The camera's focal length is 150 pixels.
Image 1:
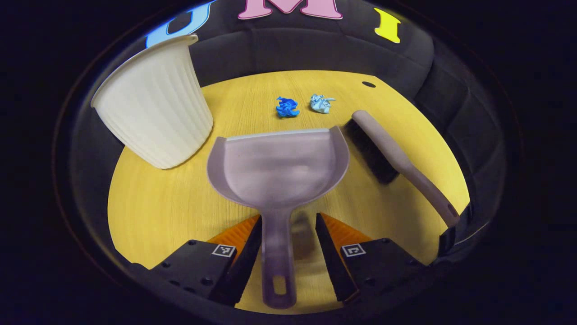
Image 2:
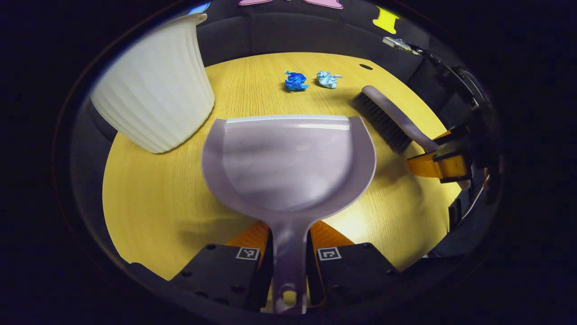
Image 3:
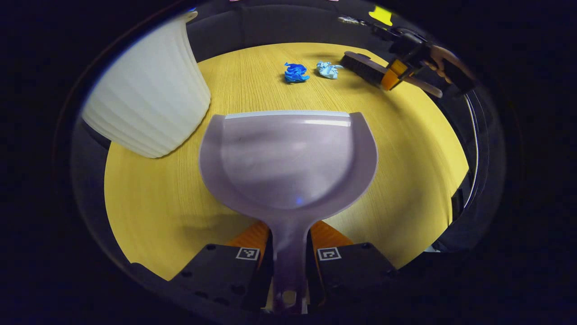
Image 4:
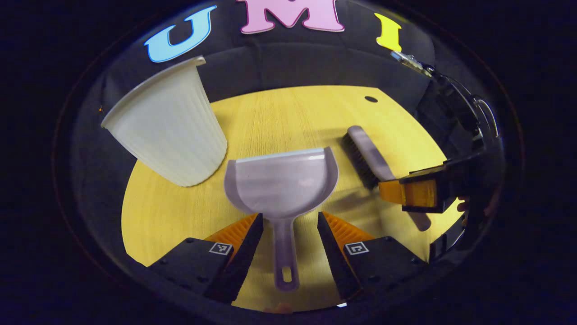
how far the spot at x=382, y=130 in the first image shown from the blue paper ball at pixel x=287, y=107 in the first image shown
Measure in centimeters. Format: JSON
{"result_cm": 17.6}
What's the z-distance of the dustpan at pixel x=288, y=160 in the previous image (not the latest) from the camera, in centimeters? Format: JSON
{"result_cm": 16.4}
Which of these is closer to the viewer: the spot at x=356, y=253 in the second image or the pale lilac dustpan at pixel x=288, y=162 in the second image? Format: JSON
{"result": "spot at x=356, y=253 in the second image"}
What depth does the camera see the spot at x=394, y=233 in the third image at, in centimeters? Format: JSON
{"result_cm": 13.5}
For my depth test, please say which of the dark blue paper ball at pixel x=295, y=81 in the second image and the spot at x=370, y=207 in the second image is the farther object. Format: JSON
{"result": "dark blue paper ball at pixel x=295, y=81 in the second image"}
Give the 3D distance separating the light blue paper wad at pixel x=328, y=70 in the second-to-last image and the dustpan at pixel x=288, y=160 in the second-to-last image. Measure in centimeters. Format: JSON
{"result_cm": 23.3}
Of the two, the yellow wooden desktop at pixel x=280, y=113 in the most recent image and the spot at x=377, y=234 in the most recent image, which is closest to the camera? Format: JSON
{"result": "spot at x=377, y=234 in the most recent image"}
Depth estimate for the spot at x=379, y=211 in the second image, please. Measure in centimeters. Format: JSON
{"result_cm": 14.9}
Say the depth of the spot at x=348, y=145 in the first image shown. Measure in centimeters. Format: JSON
{"result_cm": 23.3}
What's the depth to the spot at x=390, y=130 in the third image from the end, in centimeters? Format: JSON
{"result_cm": 19.5}
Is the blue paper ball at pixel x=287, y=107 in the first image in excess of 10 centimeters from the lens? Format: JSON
{"result": true}
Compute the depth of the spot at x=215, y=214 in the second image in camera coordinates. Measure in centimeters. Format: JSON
{"result_cm": 14.6}
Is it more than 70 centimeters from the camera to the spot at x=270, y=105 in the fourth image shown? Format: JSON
{"result": false}
